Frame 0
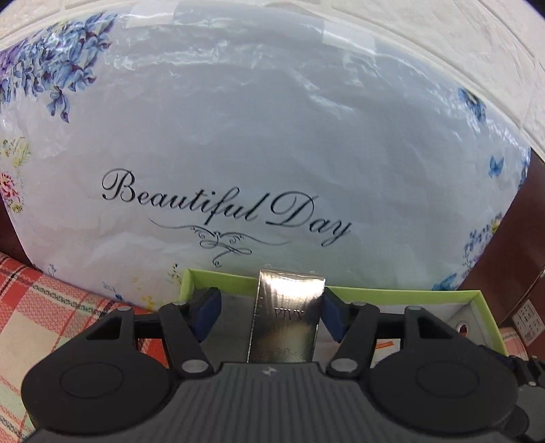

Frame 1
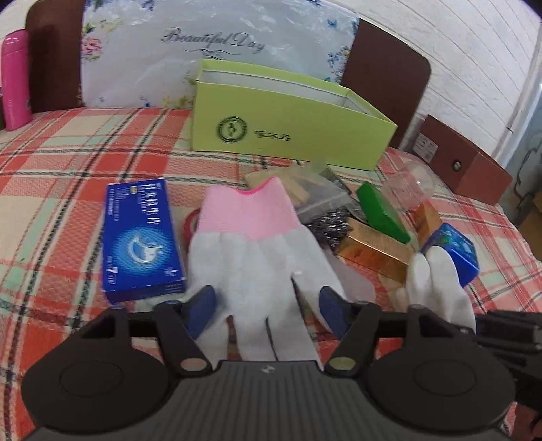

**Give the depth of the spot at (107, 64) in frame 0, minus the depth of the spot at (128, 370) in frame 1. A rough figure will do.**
48mm.

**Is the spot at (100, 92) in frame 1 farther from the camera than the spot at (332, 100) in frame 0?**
Yes.

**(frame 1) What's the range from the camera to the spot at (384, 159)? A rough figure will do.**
Around 421mm.

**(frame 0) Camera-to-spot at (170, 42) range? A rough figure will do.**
Around 97mm.

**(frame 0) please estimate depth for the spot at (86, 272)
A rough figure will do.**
Around 205mm.

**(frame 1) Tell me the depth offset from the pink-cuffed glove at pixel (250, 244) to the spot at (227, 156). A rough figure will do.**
Around 126mm.

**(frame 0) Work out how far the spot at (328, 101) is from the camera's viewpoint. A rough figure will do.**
Around 117mm.

